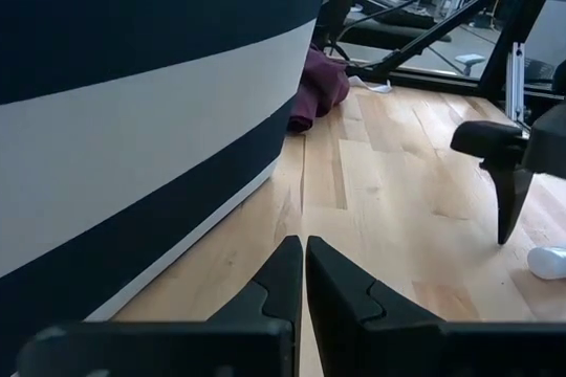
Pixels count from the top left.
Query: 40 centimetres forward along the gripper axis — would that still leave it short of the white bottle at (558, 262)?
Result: No
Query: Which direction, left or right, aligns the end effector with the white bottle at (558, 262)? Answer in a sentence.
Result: Relative to my fingers, the white bottle at (558, 262) is on my right.
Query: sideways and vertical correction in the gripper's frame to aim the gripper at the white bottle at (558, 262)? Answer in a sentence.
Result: Aligning the claw with the white bottle at (558, 262) in the end effector's frame takes 22.2 centimetres right and 9.3 centimetres down.
